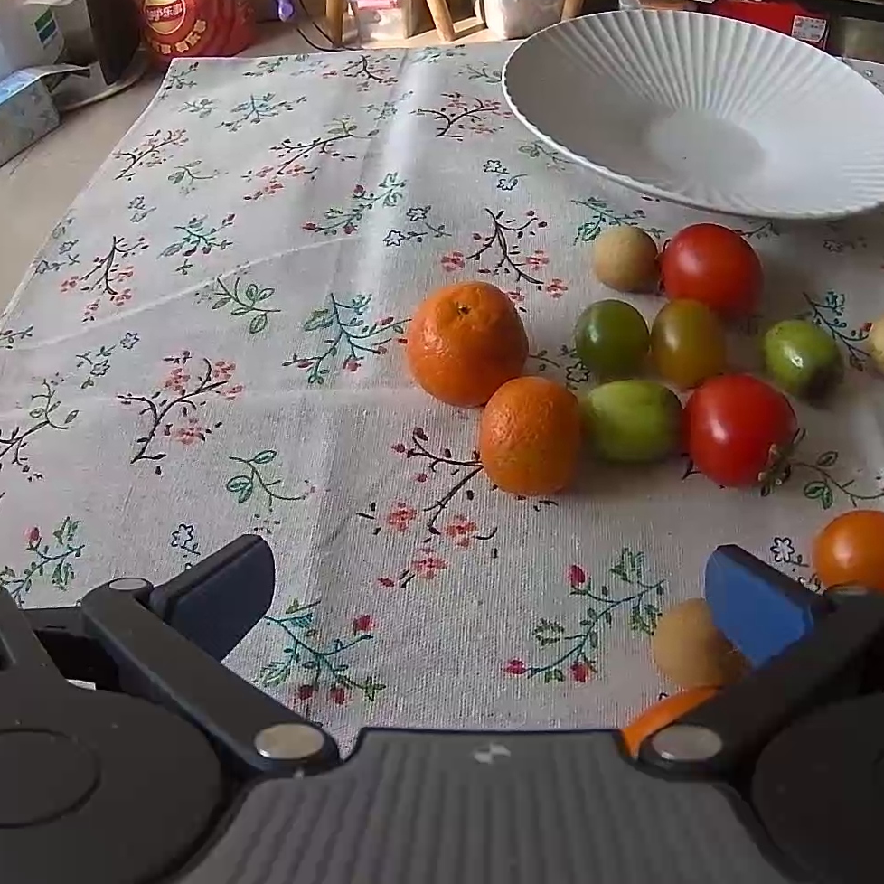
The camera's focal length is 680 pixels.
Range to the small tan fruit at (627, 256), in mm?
252 millimetres.
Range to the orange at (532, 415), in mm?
194 millimetres.
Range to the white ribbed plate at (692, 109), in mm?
337 millimetres.
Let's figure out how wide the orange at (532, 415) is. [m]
Somewhere near 0.030 metres.
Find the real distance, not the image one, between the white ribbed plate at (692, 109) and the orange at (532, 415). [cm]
Estimated: 23.8 centimetres.
